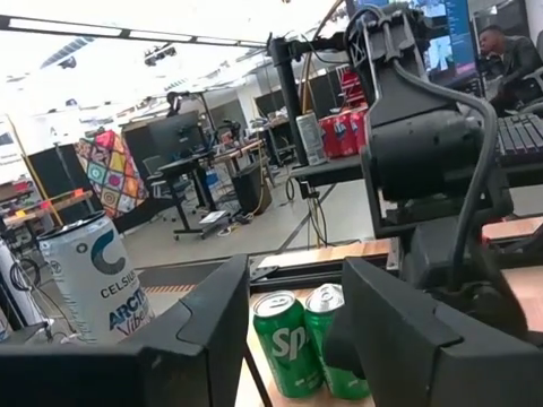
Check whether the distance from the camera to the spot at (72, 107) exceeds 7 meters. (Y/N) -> N
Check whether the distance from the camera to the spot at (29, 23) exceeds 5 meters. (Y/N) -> N
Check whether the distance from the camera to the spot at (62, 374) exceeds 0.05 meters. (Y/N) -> N
